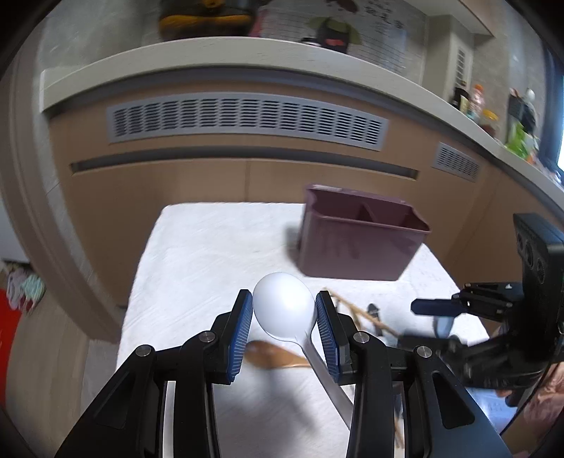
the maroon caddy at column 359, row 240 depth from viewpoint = 26.6cm
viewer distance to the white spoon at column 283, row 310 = 10.9cm
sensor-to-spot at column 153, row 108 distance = 29.7cm
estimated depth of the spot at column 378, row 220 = 33.6cm
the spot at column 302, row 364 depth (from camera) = 20.5cm
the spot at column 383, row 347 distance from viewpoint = 6.9cm
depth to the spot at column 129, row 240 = 46.1cm
